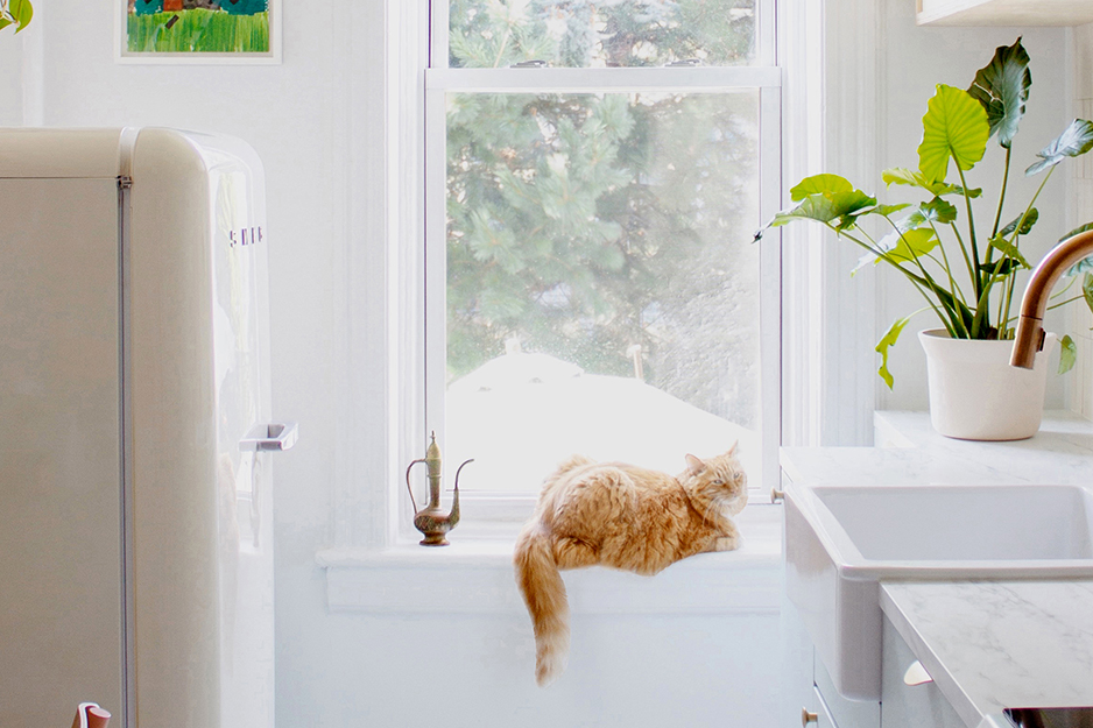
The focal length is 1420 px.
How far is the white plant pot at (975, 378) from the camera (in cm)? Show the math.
Opposite edges: (928, 384), (1045, 384)
Real span ≈ 19.8 cm
Span in pixels = 1045 − 928 = 117 px
Depth = focal length × real span / span in pixels = 1420 × 19.8 / 117 = 240.3 cm
